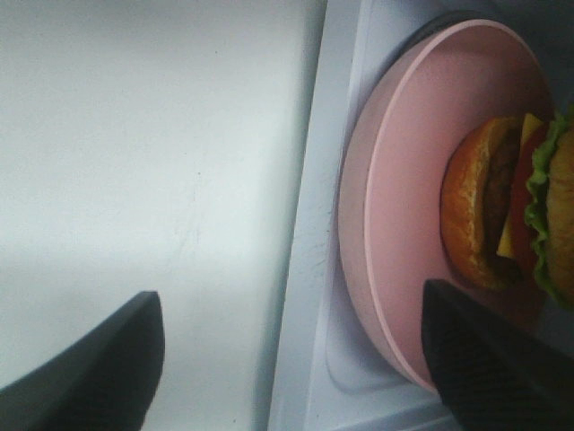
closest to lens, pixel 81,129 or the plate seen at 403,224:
pixel 81,129
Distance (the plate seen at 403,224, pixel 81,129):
0.173 metres
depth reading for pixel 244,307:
0.249 metres
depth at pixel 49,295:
0.187 metres
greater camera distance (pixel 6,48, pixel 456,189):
pixel 456,189
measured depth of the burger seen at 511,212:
0.237 metres
